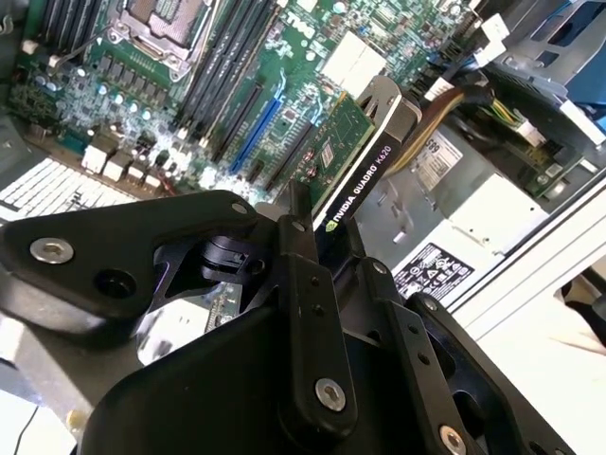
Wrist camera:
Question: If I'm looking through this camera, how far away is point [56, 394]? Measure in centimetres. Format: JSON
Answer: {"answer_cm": 6}

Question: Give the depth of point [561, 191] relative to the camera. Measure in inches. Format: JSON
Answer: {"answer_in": 11}

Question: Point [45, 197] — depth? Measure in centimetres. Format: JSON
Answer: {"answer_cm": 30}

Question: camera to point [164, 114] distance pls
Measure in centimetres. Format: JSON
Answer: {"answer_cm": 36}

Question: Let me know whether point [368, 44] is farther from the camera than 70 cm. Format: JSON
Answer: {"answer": false}

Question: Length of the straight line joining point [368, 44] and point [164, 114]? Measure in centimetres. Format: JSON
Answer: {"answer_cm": 20}

